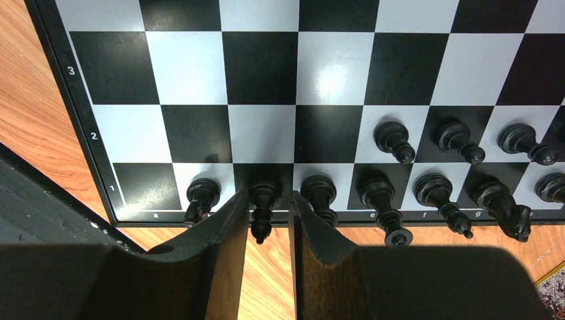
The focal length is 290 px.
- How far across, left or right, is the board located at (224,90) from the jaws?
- left by 19 mm
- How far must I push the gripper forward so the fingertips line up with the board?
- 25 mm
